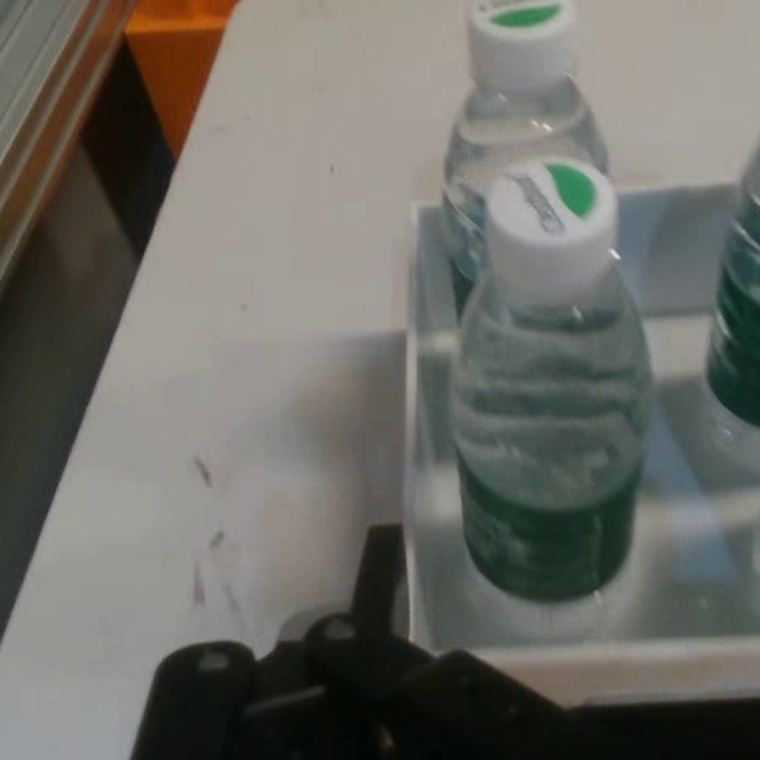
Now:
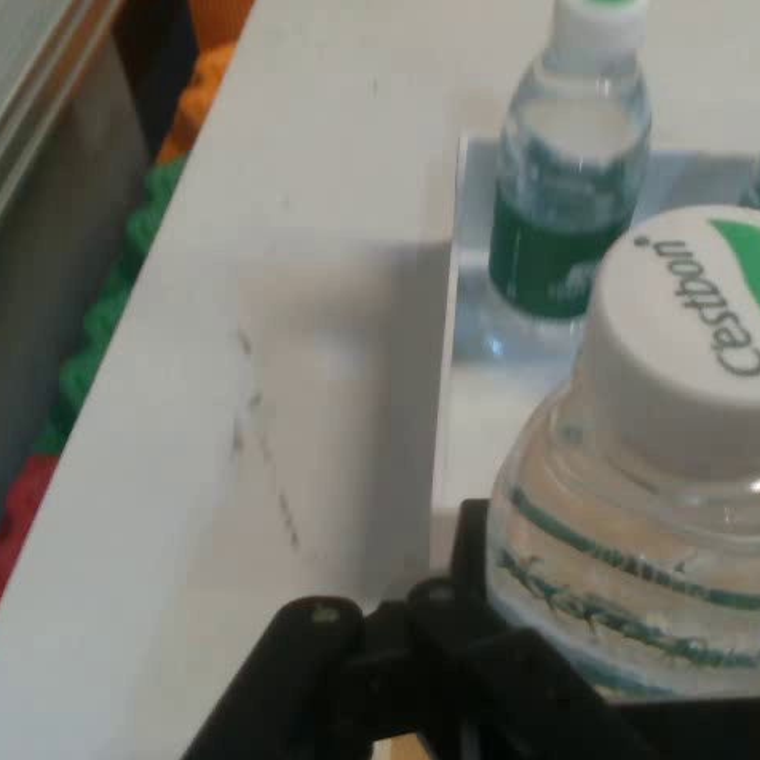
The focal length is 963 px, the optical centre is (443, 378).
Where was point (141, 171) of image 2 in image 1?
hidden
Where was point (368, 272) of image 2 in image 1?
[334, 371]
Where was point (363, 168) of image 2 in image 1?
[321, 260]
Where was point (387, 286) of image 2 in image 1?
[356, 384]
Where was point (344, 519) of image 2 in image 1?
hidden
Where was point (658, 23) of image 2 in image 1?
[624, 62]
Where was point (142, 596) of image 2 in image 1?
out of view
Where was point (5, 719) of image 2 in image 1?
out of view
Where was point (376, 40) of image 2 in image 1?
[326, 126]
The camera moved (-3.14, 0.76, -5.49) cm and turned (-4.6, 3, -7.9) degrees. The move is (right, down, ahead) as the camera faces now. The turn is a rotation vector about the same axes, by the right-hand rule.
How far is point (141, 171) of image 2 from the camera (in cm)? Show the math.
In image 1: hidden, so can't triangulate
Depth by eye: about 106.8 cm
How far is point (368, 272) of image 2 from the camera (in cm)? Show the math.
In image 1: (334, 371)
Lens distortion: small
Corrected for the turn = (334, 371) rotated by (4.6, -3, 7.9) degrees = (289, 275)
Parallax in x = 289 - 368 = -79 px
Pixels from centre = 289 - 443 = -154 px
Depth = (focal length * move right - pixels from centre * move ahead) / parallax = (963 * (-3.14) - (-154) * (-5.49)) / (-79) = (-3023.82 - 845.46) / (-79) = -3869.28 / (-79) = 49.0 cm
